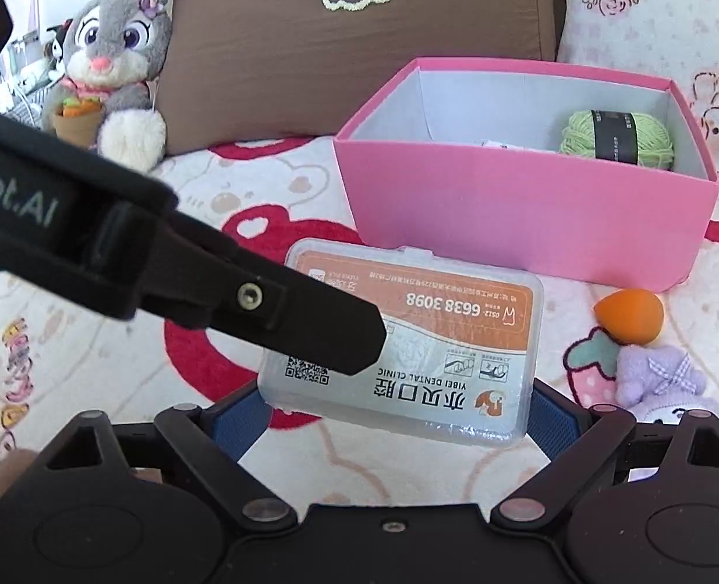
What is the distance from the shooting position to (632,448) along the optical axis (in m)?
0.076

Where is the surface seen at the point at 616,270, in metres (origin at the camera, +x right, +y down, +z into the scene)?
(0.194, -0.016, 0.288)

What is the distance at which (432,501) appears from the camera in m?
0.224

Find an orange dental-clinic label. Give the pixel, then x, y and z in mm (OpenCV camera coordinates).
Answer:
(414, 344), at (15, 15, 121)

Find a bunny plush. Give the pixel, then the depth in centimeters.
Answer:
[112,42], 51.9 centimeters

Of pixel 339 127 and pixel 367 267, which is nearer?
pixel 367 267

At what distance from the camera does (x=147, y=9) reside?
0.550m

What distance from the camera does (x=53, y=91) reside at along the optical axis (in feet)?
1.795

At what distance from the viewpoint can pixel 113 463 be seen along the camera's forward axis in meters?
0.065

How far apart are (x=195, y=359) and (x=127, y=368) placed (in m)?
0.071

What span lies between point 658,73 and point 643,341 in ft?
0.950

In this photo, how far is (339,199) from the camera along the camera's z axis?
1.484ft

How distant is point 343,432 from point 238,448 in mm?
173

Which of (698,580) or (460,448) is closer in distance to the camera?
(698,580)

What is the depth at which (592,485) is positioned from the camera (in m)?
0.061

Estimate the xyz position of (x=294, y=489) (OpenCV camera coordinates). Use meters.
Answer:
(-0.041, 0.119, 0.242)

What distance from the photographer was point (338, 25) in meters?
0.452

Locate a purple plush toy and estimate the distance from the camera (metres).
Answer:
[658,379], 0.207 metres

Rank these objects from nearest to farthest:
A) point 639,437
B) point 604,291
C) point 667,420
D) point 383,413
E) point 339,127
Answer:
1. point 639,437
2. point 383,413
3. point 667,420
4. point 604,291
5. point 339,127

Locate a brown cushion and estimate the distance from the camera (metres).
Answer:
(351,18), 0.441 metres

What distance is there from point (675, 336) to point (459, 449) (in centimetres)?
18.0
